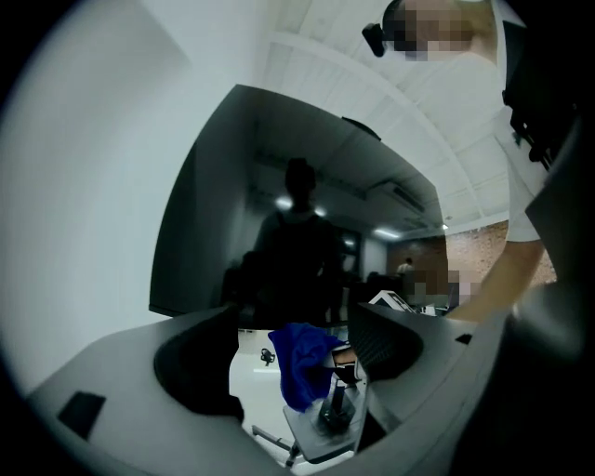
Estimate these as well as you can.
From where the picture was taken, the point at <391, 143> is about 1593 millimetres away.
